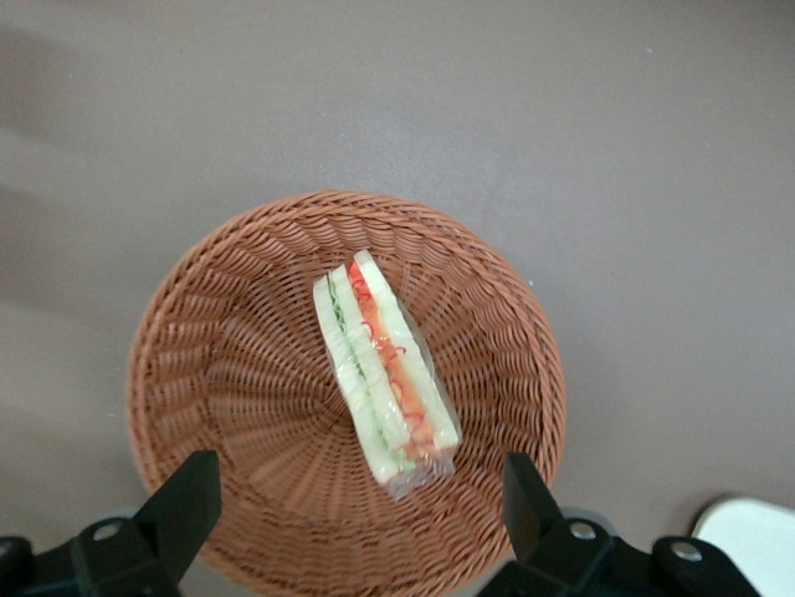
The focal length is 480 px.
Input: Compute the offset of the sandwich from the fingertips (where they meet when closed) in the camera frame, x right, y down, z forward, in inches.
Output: (0.2, -0.7, 4.1)
